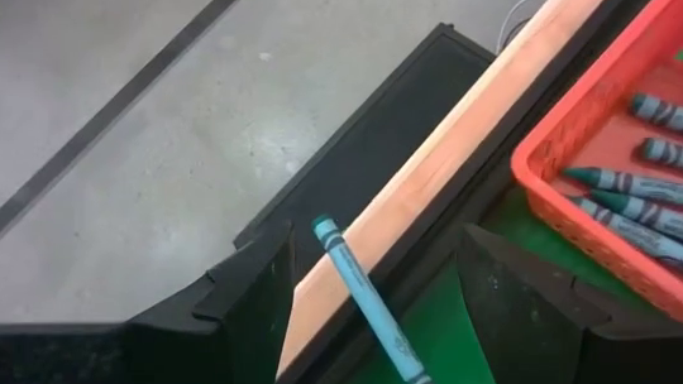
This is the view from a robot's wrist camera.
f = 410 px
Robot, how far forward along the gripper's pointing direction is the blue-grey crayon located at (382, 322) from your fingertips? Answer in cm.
approximately 2.7 centimeters
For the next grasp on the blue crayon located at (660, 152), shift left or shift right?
right
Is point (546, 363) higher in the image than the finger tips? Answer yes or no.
no
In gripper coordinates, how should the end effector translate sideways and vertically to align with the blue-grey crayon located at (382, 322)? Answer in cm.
right: 0.6 centimeters, then down: 5.0 centimeters
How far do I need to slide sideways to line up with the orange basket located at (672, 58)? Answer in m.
right: 0.131 meters
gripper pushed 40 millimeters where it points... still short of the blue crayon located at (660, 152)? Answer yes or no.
yes
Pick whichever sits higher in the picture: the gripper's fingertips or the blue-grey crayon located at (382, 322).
the gripper's fingertips
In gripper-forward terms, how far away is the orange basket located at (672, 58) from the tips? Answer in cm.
approximately 8.2 centimeters
